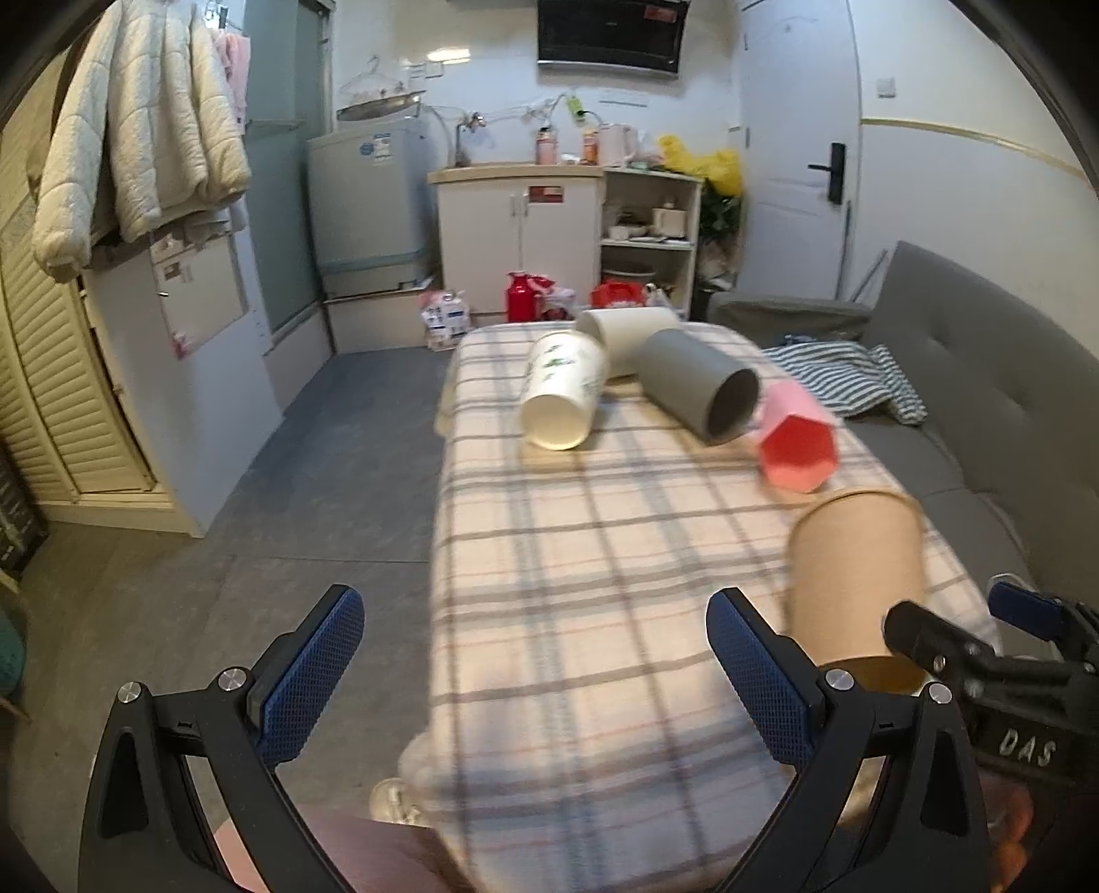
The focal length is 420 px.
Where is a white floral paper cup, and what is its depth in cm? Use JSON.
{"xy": [564, 399], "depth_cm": 29.4}
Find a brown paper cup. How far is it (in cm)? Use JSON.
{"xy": [856, 571], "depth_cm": 14.2}
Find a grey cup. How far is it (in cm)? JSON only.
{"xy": [701, 392], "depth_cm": 30.4}
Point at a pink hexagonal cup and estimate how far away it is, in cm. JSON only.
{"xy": [797, 440], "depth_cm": 27.0}
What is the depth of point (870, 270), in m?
0.93
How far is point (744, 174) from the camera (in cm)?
159.4
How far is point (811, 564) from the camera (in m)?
0.17
